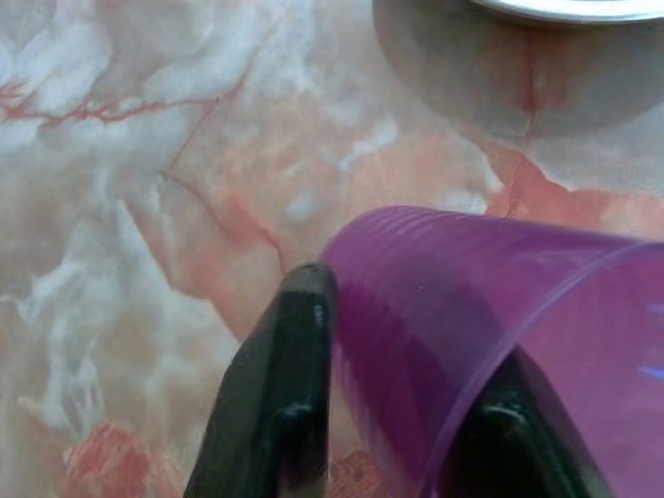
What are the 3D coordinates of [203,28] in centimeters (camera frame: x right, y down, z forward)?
(-6.4, -10.6, 20.4)

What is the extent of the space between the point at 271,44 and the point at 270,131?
0.043 metres

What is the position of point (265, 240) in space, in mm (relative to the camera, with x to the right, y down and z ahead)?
(-30, -3, 179)

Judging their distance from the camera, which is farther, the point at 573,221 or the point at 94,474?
the point at 94,474

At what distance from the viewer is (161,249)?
192 millimetres

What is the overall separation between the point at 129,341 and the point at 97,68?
0.143 metres

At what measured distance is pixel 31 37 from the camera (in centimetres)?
23.6

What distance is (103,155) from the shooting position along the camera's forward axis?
21.0cm

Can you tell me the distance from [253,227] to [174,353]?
65 mm

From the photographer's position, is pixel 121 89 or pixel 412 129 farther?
pixel 121 89

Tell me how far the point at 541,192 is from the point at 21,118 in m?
0.264

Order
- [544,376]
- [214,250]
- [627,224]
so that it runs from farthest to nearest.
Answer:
[214,250], [627,224], [544,376]

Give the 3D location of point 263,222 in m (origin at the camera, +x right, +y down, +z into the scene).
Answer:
(-0.031, -0.010, 0.180)

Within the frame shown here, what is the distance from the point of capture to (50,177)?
0.217 metres

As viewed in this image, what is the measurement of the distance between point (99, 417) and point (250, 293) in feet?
0.303

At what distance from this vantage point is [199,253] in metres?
0.186

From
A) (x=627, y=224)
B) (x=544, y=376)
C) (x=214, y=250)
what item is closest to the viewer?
(x=544, y=376)

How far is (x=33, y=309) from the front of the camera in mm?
208

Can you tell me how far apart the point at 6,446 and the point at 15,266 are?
0.287ft

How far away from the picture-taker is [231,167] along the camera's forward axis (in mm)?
188

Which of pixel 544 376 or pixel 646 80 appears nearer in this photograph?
pixel 544 376

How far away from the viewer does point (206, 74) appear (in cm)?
20.0

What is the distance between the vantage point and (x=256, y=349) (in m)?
0.065
